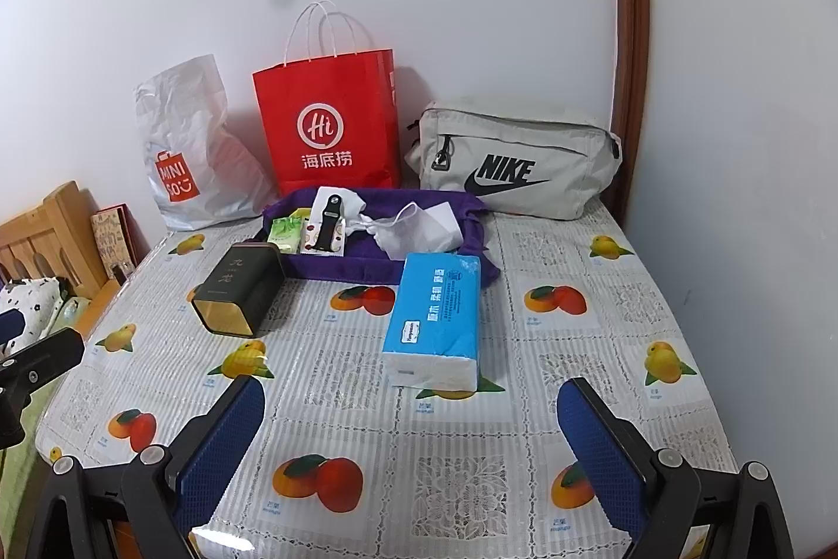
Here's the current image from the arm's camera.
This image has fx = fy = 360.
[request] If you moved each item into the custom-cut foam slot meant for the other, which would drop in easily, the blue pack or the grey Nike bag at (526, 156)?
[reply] the blue pack
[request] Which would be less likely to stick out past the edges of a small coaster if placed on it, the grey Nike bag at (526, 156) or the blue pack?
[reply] the blue pack
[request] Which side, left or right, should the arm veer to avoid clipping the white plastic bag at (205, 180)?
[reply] right
